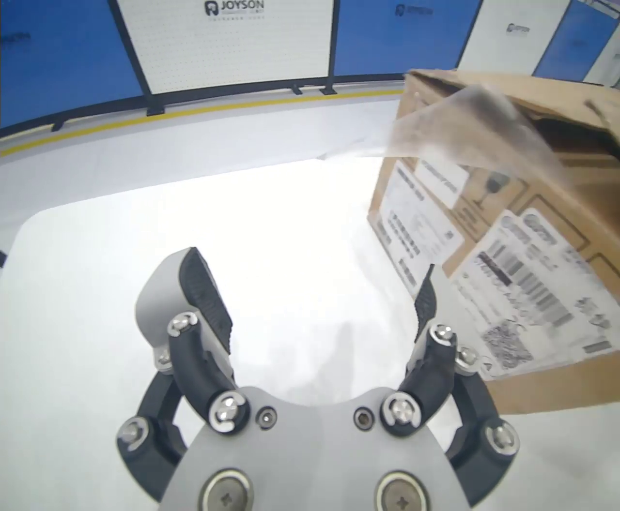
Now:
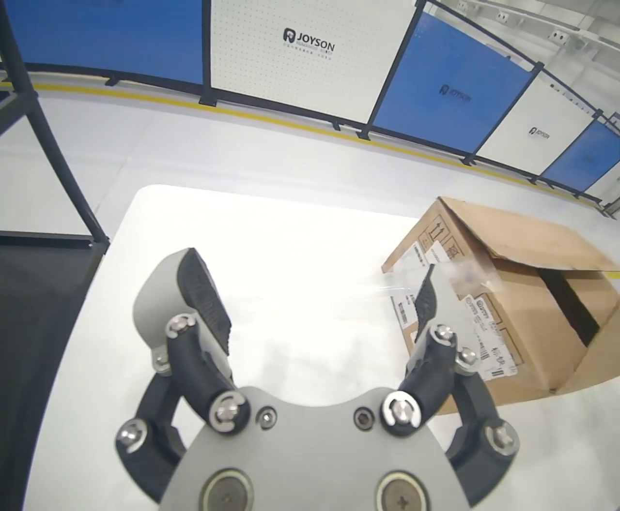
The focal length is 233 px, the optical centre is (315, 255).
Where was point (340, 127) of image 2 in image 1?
[300, 89]
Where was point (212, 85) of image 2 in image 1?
[153, 92]
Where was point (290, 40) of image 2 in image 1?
[215, 13]
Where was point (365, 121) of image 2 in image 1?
[325, 73]
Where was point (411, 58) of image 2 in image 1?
out of view
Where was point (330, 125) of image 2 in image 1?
[289, 91]
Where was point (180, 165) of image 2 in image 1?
[144, 185]
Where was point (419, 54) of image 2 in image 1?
out of view
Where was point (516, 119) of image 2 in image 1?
[487, 20]
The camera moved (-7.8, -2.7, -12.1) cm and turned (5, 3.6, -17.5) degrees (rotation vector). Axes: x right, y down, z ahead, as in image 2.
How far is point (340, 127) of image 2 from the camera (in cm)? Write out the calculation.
Match in image 1: (300, 89)
Lens distortion: small
Without the rotation = (300, 89) rotated by (-5, -3.6, 17.5) degrees = (332, 119)
Disparity in x = 332 - 340 = -8 px, too small to triangulate
Depth: about 236.0 cm
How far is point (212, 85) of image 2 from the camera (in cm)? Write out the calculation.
Match in image 1: (153, 92)
Lens distortion: too large to triangulate
Depth: about 185.5 cm
